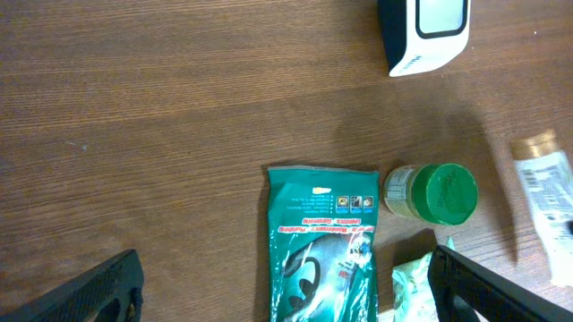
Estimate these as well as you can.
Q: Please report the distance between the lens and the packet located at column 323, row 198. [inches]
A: 13.4 inches.
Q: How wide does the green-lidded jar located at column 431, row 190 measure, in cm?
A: 6.1 centimetres.
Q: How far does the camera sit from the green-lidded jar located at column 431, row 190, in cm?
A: 30.0 centimetres.
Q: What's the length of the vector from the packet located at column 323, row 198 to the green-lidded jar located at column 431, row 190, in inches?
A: 4.5 inches.
